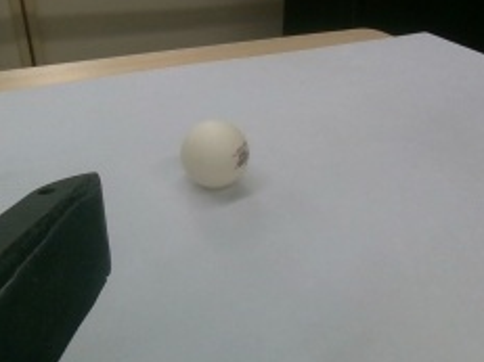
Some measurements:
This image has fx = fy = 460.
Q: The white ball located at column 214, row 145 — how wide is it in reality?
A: 0.038 m
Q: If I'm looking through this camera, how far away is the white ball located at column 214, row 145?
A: 0.253 m
